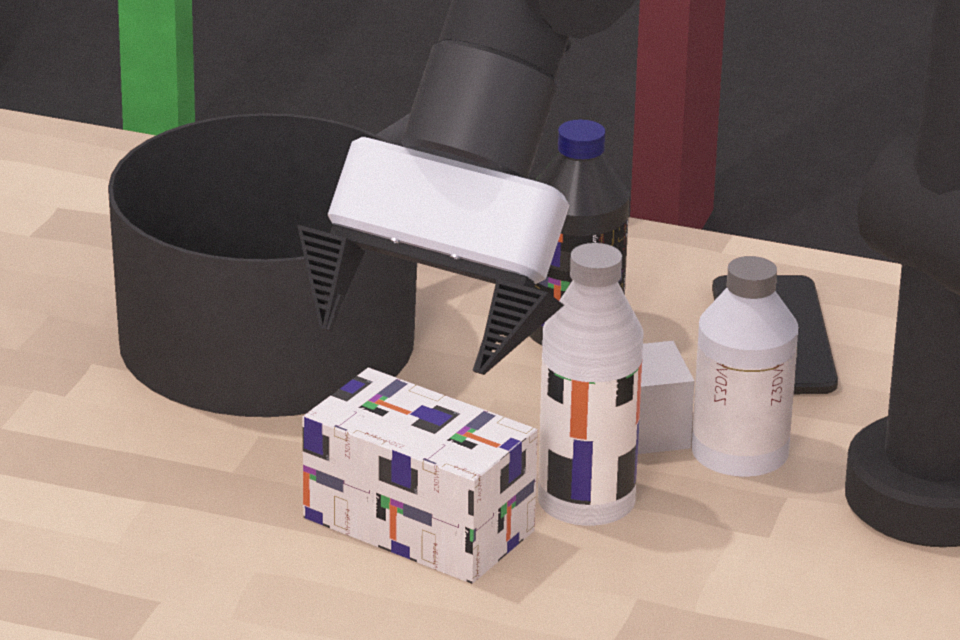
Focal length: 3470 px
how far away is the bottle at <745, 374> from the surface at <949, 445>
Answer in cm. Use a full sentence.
The 3D distance between the surface at <949, 445> and the bottle at <745, 374> comes to 13 centimeters.

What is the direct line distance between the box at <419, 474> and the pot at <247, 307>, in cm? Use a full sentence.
As the crow flies, the box at <419, 474> to the pot at <247, 307> is 19 centimeters.

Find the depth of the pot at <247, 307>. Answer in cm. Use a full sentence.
Relative to the camera, the pot at <247, 307> sits at a depth of 216 centimeters.

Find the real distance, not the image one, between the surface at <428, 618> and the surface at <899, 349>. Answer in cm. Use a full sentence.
The distance from the surface at <428, 618> to the surface at <899, 349> is 32 centimeters.

